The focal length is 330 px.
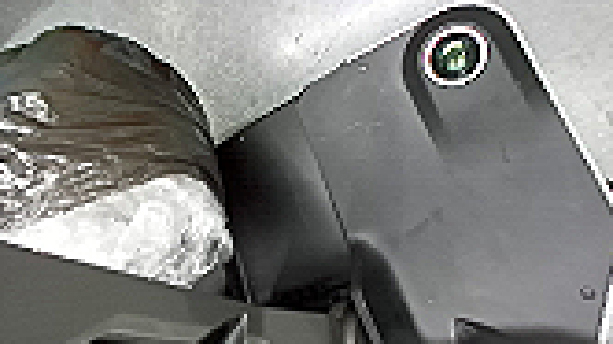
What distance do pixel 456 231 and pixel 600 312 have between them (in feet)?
0.401

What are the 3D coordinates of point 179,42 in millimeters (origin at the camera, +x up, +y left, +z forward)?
(315, 309, 811)

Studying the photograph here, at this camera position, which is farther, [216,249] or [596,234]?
[216,249]

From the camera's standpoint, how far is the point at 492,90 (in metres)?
0.303

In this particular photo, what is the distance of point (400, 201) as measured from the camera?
13.52 inches

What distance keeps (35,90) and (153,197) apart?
134mm

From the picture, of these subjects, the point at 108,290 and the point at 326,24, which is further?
the point at 326,24

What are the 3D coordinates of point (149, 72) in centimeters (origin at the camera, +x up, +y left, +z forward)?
(11.2, 17.5, 37.3)

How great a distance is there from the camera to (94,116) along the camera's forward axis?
11.87 inches

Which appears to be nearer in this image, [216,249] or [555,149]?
[555,149]

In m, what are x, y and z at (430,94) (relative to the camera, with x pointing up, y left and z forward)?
(0.076, -0.121, 0.327)

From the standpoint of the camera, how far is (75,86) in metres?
0.305

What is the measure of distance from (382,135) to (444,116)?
0.207ft

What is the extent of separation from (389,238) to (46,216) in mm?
311

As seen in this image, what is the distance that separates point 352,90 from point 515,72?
0.152m

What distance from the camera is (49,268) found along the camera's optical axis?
152 mm

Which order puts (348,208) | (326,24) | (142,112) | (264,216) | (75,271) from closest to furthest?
(75,271), (142,112), (348,208), (264,216), (326,24)

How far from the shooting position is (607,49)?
47.9 cm

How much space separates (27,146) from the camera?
27.3cm

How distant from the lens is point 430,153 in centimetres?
33.0

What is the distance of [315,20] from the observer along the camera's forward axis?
663mm

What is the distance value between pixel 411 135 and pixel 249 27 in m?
0.530

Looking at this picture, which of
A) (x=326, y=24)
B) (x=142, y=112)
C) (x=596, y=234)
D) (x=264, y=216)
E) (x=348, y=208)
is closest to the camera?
(x=596, y=234)
